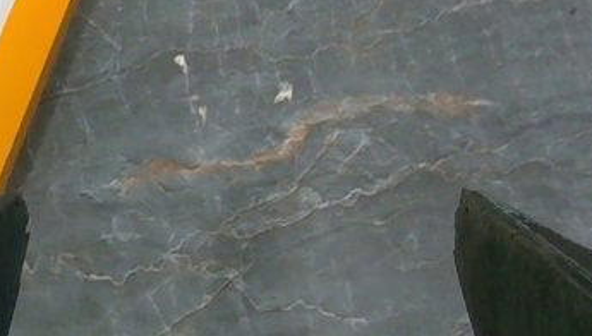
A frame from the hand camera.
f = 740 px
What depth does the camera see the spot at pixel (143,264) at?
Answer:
29.7 centimetres
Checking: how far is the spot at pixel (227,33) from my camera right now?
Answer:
32.9 centimetres
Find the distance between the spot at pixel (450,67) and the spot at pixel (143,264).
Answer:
17.1 centimetres
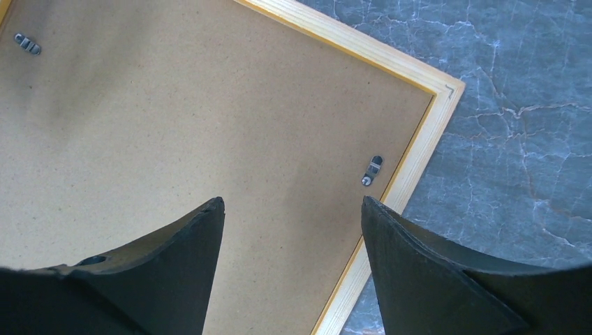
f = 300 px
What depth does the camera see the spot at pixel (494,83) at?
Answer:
21.9 centimetres
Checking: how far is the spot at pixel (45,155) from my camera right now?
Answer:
22.3 centimetres
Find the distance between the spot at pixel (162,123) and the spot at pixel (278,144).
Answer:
8.7 centimetres
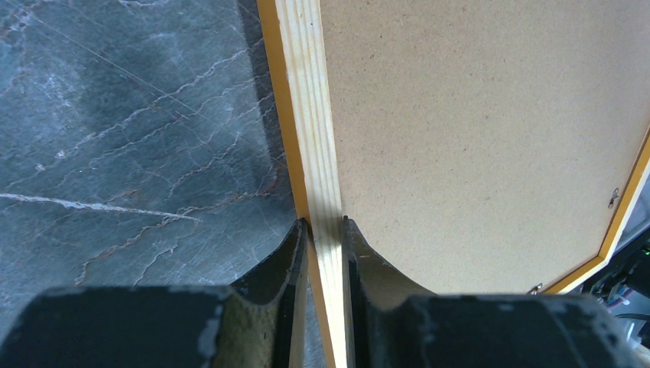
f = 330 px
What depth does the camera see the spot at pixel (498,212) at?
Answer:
22.7 centimetres
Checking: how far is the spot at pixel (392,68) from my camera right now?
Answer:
14.0 centimetres
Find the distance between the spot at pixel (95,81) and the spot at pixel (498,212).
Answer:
23.1 centimetres
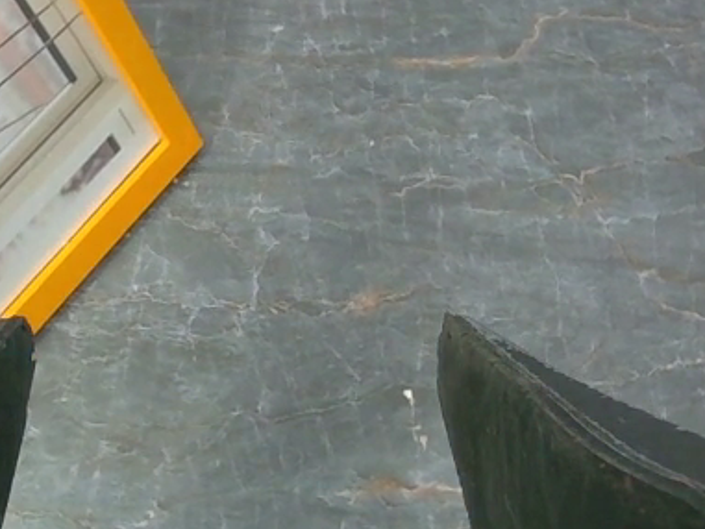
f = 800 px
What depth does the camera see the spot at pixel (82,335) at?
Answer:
42.9 centimetres
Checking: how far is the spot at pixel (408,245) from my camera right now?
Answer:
46.9 centimetres
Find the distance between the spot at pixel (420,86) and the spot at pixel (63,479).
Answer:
31.8 centimetres
